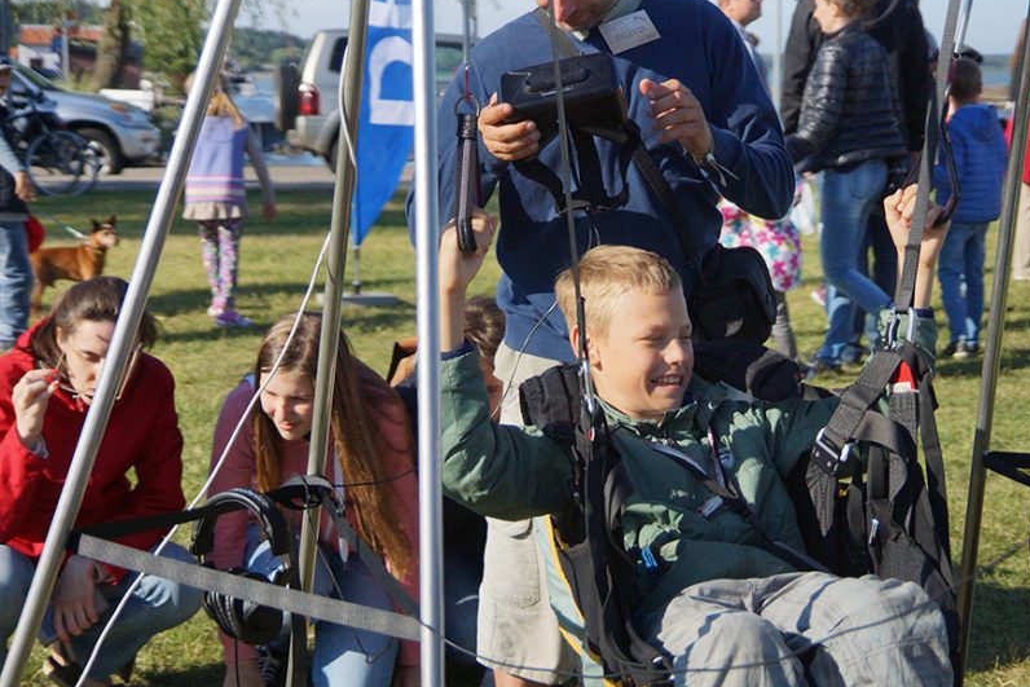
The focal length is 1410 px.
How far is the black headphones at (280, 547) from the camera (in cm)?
218.2
